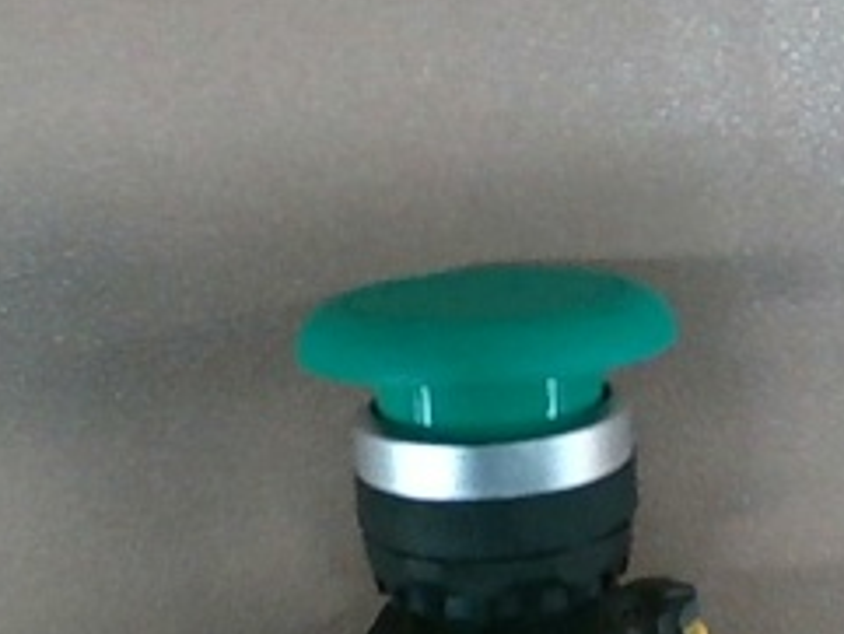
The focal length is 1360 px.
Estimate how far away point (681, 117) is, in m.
0.158
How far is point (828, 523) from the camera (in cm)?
16.2
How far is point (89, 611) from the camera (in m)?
0.164
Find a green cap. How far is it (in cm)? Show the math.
Location: (481, 348)
Opposite edges: (299, 353), (660, 353)
Span in pixels = 660 - 299 = 361 px
True span: about 3.6 cm
Depth = focal length * true span / span in pixels = 1360 * 3.6 / 361 = 13.6 cm
